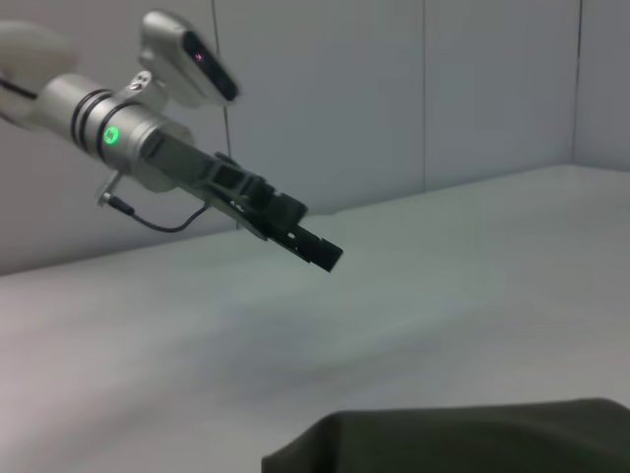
Give the depth of the surface at 35,350 relative to the camera. Measure in cm. Number only.
Answer:
58.3
Say which is nearer to the lens: the surface at 559,134 or the surface at 306,154.
Answer:
surface at 306,154
How far from the camera would you say the surface at 393,428 is in cm? Number only.
Answer:
40.0
depth from camera for the surface at 432,123
Measure in cm. Number only.
Answer:
111.1
Give me the range from the camera to the surface at 234,289. Measure in cm. Number only.
Answer:
70.1
